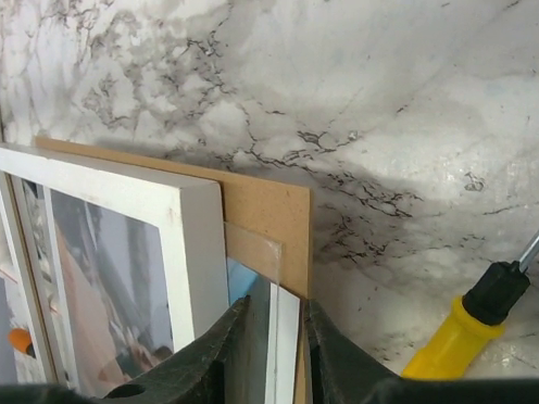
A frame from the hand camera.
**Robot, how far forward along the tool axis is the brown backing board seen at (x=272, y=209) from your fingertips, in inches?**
1.5

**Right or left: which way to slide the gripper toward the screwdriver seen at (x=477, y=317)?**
right

